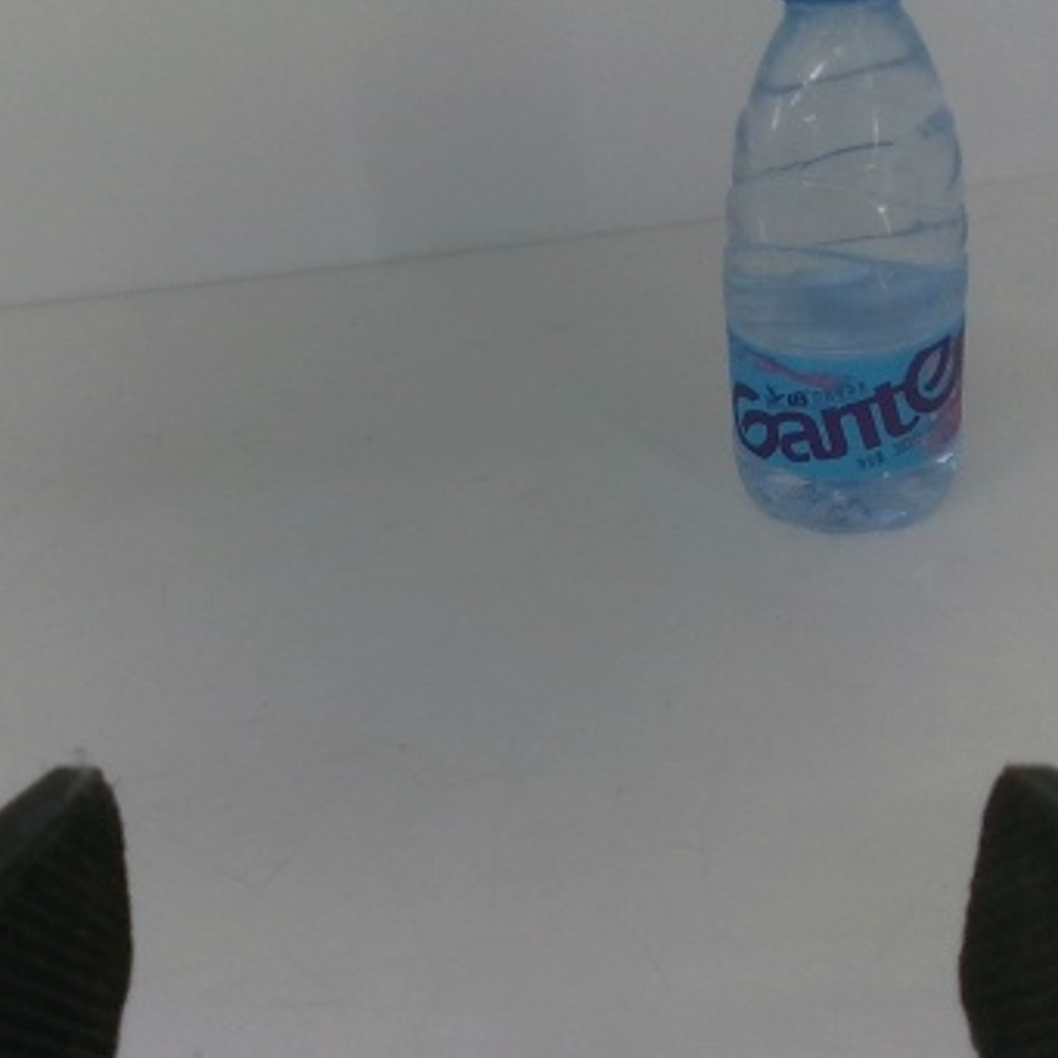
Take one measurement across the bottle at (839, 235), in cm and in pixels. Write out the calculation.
Actual size ≈ 6.1 cm
Edges: (730, 235), (963, 235)
Size in the image = 963 - 730 = 233 px
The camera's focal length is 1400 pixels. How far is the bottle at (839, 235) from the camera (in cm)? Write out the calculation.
Distance from the camera = focal length * actual size / size in the image = 1400 * 6.1 / 233 = 36.7 cm
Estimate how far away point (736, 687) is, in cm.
35.9
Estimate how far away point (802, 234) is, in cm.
36.7
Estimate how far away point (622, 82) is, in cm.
58.5
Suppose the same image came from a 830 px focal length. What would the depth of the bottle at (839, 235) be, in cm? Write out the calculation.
Distance from the camera = focal length * actual size / size in the image = 830 * 6.1 / 233 = 21.7 cm
